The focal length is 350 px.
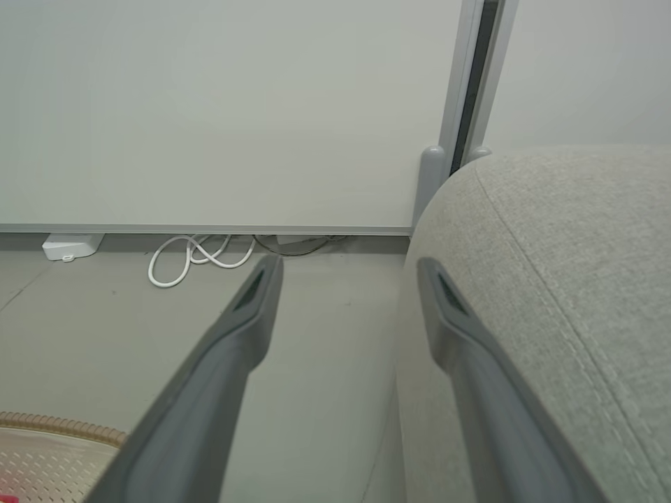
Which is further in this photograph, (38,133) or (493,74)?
(38,133)

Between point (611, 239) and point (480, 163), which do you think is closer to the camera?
point (611, 239)

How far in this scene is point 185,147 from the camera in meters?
0.580

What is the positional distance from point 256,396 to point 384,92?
481mm

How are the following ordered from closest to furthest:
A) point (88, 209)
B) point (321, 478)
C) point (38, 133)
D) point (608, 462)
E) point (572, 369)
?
point (608, 462) < point (572, 369) < point (321, 478) < point (38, 133) < point (88, 209)

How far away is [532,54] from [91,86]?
0.662 metres

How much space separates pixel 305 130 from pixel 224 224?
0.247 meters

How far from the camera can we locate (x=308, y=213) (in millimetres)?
652

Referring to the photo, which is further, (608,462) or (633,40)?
(633,40)

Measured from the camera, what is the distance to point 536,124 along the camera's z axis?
539 millimetres

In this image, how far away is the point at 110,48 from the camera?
492mm

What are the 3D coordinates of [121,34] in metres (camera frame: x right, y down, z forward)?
(-0.301, -0.305, 0.481)

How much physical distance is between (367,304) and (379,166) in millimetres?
245

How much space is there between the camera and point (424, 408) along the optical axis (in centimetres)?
23.1

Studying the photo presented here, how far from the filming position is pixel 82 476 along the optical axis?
316 millimetres

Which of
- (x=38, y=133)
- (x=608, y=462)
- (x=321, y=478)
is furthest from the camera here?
(x=38, y=133)

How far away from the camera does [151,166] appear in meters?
0.603

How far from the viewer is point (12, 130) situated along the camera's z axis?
56.6 centimetres

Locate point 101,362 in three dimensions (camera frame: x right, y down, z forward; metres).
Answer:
(-0.349, 0.166, 0.521)

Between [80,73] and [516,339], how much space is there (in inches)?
26.08

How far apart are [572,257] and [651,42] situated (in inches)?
21.71

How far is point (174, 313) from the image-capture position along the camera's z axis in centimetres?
60.0

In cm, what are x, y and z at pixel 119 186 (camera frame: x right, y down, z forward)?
(-38.8, -11.7, 62.6)
